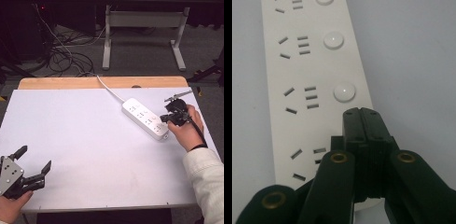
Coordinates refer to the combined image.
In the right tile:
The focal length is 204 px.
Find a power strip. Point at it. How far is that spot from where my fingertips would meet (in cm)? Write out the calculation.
Where the fingertips would meet: pixel (353, 123), depth ~ 11.2 cm
Power strip: pixel (303, 70), depth ~ 13.9 cm
Forward = object depth - fingertip depth = 13.9 - 11.2 = 2.7 cm
Right of the fingertips ~ -3.2 cm
Down from the fingertips ~ -3.5 cm
Total distance = sqrt(forward**2 + right**2 + down**2) = sqrt(2.7**2 + (-3.2)**2 + (-3.5)**2) = 5.5 cm
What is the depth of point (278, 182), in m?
0.116
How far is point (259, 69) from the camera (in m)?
0.175
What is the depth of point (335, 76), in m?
0.138
